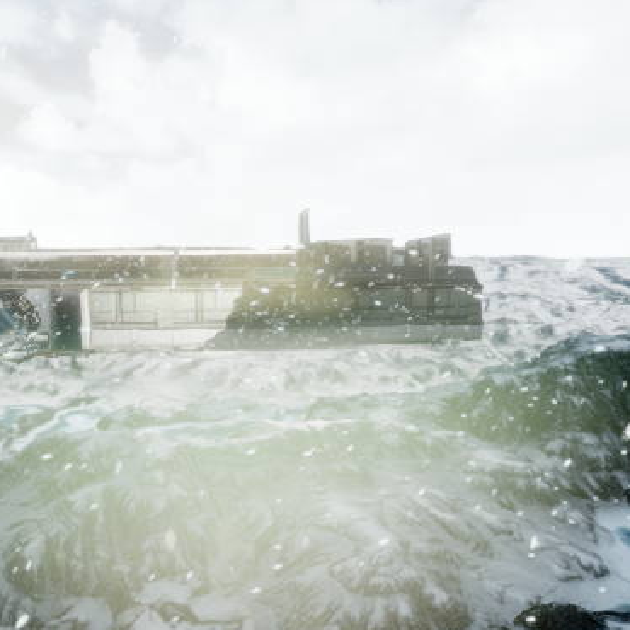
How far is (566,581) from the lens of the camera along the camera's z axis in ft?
26.9

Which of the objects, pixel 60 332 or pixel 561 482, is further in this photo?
pixel 60 332

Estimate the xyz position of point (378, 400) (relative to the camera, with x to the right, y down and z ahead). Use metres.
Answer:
(2.03, 2.94, 18.75)

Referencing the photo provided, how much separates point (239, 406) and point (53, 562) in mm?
10522

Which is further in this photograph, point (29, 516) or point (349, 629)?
point (29, 516)

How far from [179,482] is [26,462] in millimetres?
3142

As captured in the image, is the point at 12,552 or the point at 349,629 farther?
the point at 12,552

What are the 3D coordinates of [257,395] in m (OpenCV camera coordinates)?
(-2.06, 2.85, 18.73)

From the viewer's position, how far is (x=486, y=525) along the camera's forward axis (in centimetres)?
918

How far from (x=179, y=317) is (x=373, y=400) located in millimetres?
10168

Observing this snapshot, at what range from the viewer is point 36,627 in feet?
20.8

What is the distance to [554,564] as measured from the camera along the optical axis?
8.52m

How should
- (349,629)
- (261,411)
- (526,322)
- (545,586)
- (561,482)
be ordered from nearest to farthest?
(349,629) < (545,586) < (561,482) < (261,411) < (526,322)

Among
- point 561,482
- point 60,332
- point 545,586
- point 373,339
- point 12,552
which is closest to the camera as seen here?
point 12,552

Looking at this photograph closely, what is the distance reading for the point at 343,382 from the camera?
2070 cm

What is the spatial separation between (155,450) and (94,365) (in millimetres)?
14255

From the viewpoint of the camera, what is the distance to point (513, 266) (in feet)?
168

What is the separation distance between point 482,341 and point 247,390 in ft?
42.1

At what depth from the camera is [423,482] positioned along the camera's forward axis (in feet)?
33.3

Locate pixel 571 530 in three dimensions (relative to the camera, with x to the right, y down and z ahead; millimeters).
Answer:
(4213, 3644, 9774)

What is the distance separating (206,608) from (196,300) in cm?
1843

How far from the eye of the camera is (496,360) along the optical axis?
23.6m

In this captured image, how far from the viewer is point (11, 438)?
1373 cm
